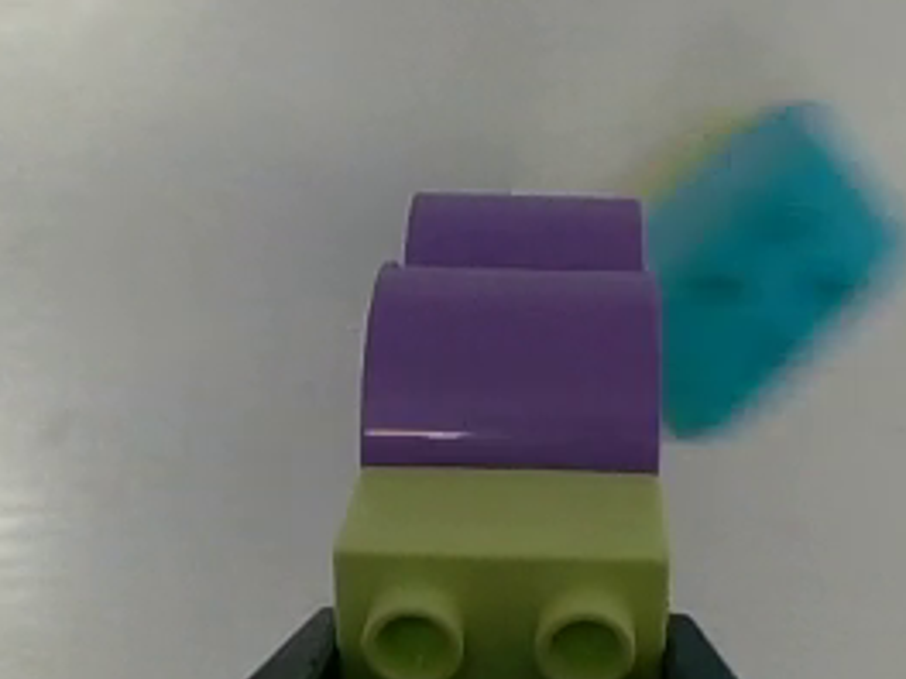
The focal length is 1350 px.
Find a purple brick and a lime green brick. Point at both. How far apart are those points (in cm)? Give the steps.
Purple brick: at (502, 368), depth ≈ 14.0 cm
Lime green brick: at (502, 591), depth ≈ 12.5 cm
Difference in the image plane ≈ 2.2 cm
Depth difference = 14.0 - 12.5 = 1.5 cm
Total distance = √(difference in the image plane² + depth difference²) = √(2.2² + 1.5²) = 2.7 cm
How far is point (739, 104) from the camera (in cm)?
29.4
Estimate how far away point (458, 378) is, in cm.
14.0
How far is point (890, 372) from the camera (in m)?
0.322
